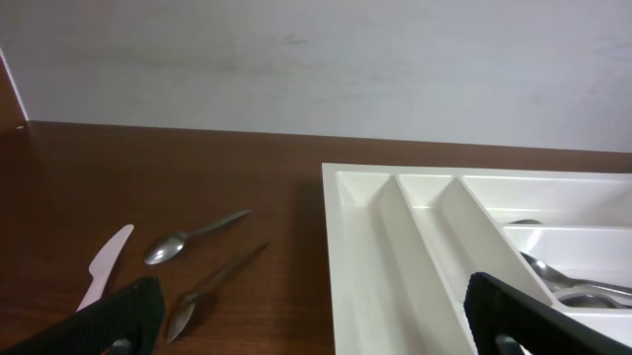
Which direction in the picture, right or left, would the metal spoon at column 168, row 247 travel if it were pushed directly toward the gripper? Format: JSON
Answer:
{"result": "right"}
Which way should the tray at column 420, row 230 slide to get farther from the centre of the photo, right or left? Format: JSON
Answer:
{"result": "right"}
